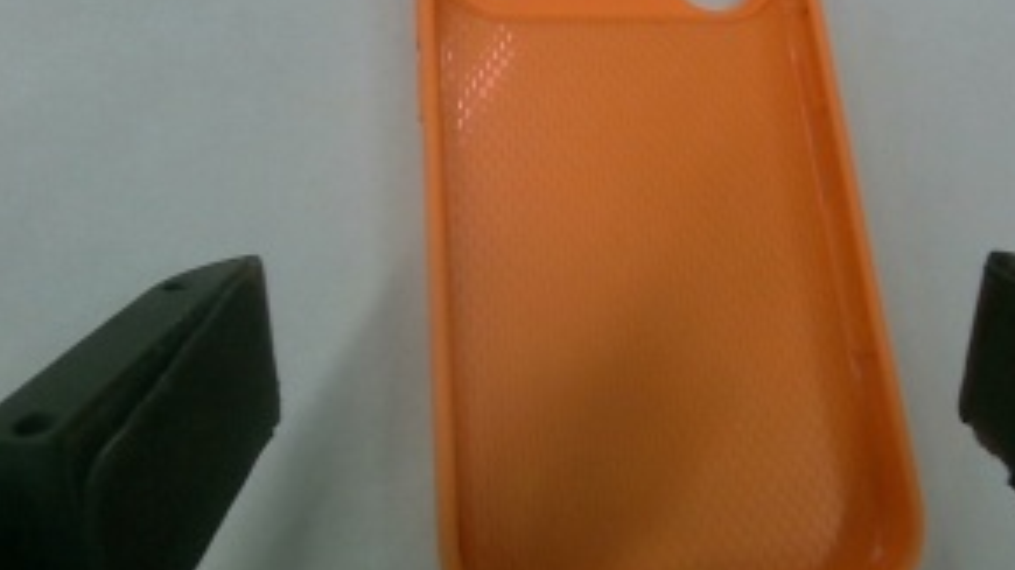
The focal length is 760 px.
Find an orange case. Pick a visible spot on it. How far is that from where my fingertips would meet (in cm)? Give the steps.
Where the fingertips would meet: at (612, 282), depth ≈ 11.2 cm
Orange case: at (673, 463), depth ≈ 12.4 cm
Forward = object depth - fingertip depth = 12.4 - 11.2 = 1.2 cm
Right of the fingertips ≈ 1.1 cm
Down from the fingertips ≈ 3.0 cm
Total distance = √(forward² + right² + down²) = √(1.2² + 1.1² + 3.0²) = 3.4 cm
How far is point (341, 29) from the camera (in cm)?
14.1
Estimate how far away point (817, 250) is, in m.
0.14
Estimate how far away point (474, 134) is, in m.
0.14
